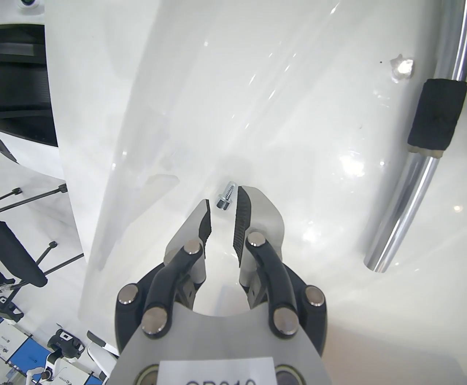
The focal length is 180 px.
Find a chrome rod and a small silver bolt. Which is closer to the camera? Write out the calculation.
Chrome rod: at (397, 219), depth ~ 10.5 cm
Small silver bolt: at (224, 201), depth ~ 14.7 cm
Comparison: 10.5 < 14.7
Closer: chrome rod
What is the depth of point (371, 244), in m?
0.128
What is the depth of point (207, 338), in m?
0.051
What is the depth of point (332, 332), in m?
0.193
